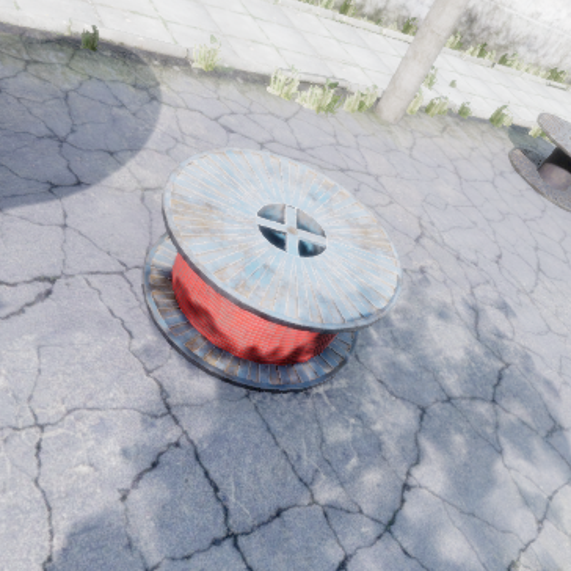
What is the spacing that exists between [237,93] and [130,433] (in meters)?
5.46

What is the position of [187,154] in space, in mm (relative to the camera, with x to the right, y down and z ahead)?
(-1086, -1455, 5926)

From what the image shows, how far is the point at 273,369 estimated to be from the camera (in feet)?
13.8

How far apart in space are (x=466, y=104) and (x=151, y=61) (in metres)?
7.41

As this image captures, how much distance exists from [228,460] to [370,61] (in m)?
9.53

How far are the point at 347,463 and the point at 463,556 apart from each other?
45.3 inches

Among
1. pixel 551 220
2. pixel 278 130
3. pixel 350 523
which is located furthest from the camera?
pixel 551 220

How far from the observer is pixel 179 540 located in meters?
3.07

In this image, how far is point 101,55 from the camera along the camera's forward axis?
21.8 ft

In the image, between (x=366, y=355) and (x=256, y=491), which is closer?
(x=256, y=491)

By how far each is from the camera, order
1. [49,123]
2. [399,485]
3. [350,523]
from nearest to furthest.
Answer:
1. [350,523]
2. [399,485]
3. [49,123]

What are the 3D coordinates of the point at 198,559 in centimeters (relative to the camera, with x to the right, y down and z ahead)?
(-53, 171, 303)

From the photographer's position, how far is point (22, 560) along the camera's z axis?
2.73m

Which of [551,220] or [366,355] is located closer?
[366,355]

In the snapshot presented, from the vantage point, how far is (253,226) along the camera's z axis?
4.04 metres

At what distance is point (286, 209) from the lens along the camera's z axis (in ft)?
14.4

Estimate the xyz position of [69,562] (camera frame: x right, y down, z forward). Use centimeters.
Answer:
(-120, 157, 280)

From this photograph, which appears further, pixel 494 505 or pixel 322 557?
pixel 494 505

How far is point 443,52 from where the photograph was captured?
13.5 m

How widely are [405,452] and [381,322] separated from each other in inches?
58.5

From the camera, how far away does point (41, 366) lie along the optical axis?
355 cm

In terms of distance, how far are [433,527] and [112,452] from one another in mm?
2492

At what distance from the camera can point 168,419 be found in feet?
11.8
